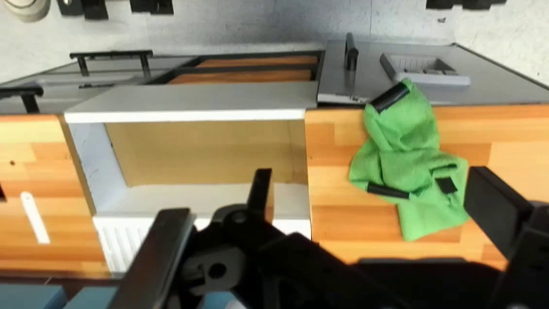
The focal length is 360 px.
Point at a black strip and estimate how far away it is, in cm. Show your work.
Pixel: (383, 190)
Edges: (367, 187), (409, 196)
Size in the image = sqrt((409 - 367)^2 + (196 - 187)^2) = 43 px
Physical size: about 5.1 cm
Distance = focal length * physical size / size in the image = 360 * 5.1 / 43 = 42.7 cm
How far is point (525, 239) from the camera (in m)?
0.09
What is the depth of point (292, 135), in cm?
55.2
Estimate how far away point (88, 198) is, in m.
0.53
